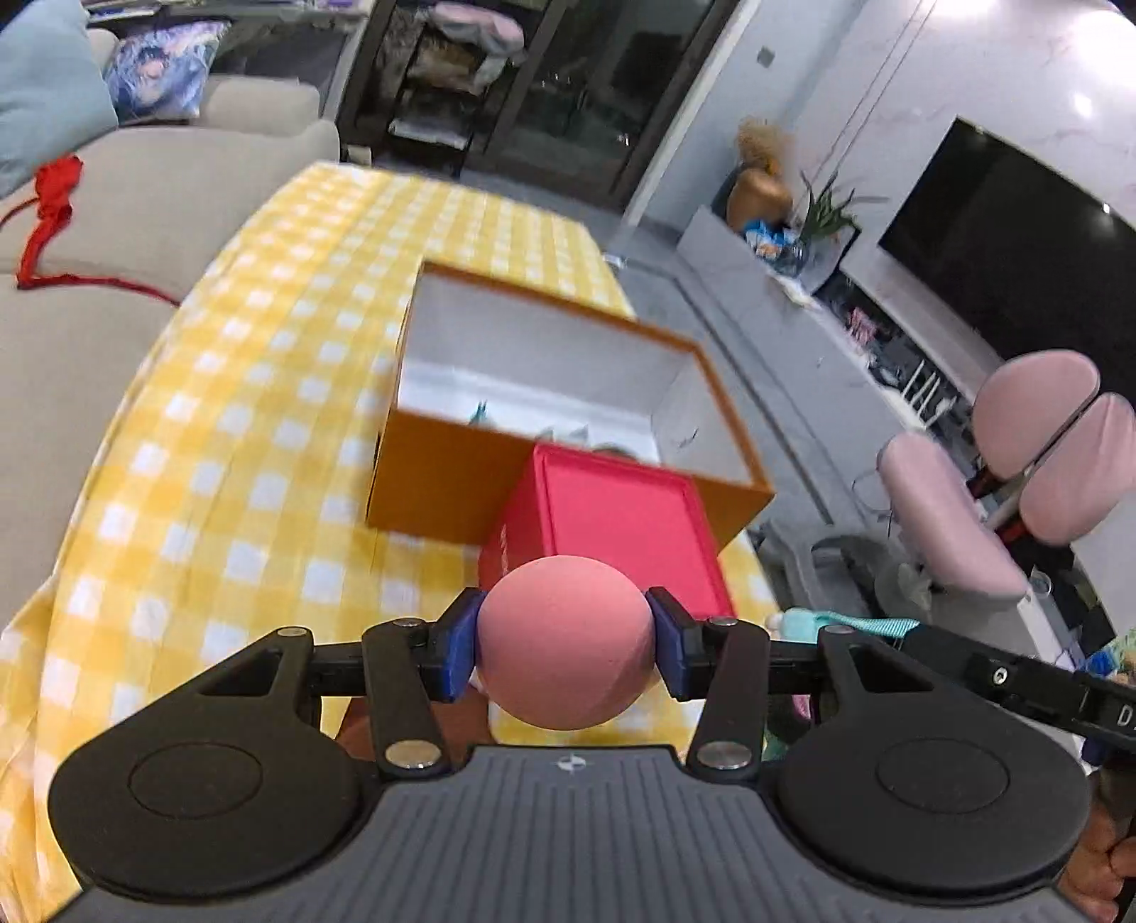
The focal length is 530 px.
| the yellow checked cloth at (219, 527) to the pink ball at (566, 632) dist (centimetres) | 31 |
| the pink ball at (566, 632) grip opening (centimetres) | 4 |
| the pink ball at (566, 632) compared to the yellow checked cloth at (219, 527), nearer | pink ball |
